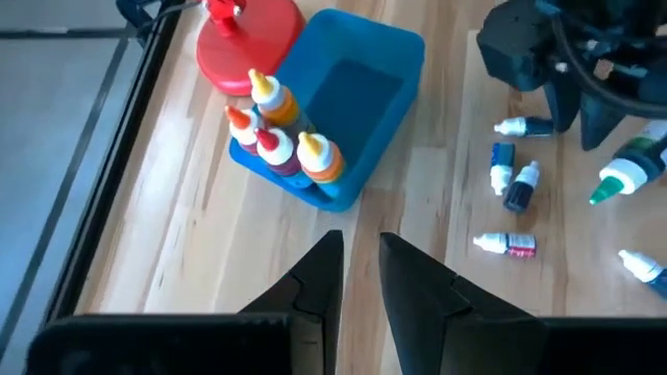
> ok so the point at <247, 251> and the point at <566, 227>, which one is further away from the camera in this shot
Use a full sentence.
Of the pair the point at <247, 251> and the point at <566, 227>, the one farther out is the point at <247, 251>.
> Give me the depth of the point at <280, 142>. Use a full sentence.
The point at <280, 142> is at a depth of 27.7 cm.
> What depth does the camera see the point at <564, 239> at? Use a full sentence.
The range from the camera to the point at <564, 239> is 29.1 cm.
